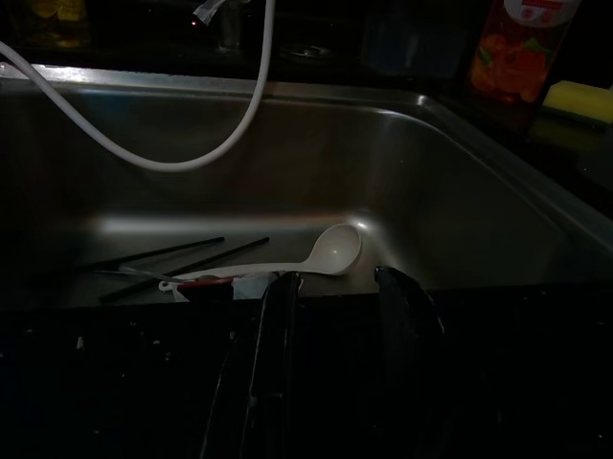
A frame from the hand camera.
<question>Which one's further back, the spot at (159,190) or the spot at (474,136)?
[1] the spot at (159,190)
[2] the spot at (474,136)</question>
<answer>1</answer>
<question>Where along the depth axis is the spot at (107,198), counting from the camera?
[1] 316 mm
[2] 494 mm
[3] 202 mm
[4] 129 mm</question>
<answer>2</answer>
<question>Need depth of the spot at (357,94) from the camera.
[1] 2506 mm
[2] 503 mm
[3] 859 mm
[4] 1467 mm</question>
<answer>2</answer>
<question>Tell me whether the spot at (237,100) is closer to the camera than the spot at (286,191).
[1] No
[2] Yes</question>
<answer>2</answer>
